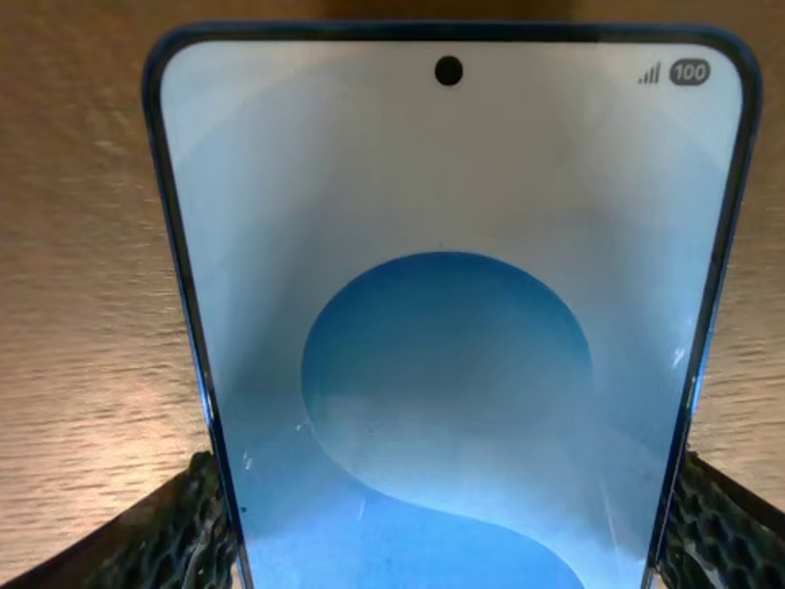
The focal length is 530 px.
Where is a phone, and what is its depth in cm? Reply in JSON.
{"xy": [453, 187], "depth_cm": 6.9}
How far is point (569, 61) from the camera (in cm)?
6.3
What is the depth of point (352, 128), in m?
0.066
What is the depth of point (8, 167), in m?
0.098
